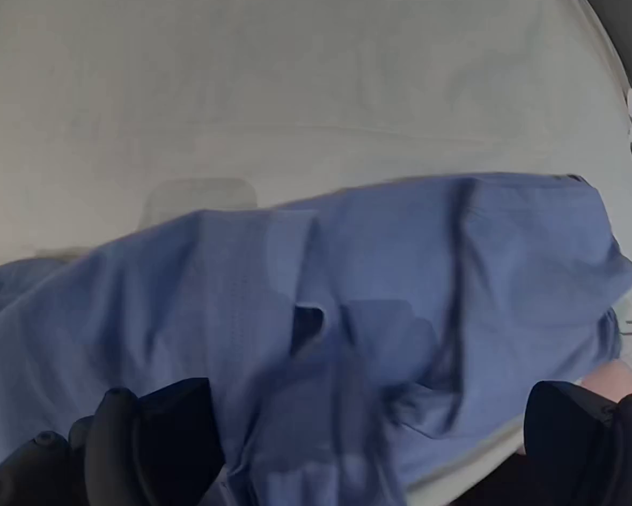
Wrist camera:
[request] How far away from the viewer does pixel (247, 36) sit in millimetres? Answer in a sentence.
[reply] The depth of pixel (247, 36) is 122 mm.
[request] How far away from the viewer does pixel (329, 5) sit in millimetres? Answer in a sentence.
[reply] The depth of pixel (329, 5) is 137 mm.
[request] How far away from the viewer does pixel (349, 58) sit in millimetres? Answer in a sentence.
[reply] The depth of pixel (349, 58) is 138 mm.
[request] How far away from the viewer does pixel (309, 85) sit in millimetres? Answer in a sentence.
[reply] The depth of pixel (309, 85) is 130 mm.
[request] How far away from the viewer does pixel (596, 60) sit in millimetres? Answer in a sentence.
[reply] The depth of pixel (596, 60) is 305 mm.
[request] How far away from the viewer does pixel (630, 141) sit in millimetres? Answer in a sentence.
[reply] The depth of pixel (630, 141) is 305 mm.
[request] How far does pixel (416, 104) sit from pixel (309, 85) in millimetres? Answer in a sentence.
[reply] Taking depth into account, pixel (309, 85) and pixel (416, 104) are 61 mm apart.
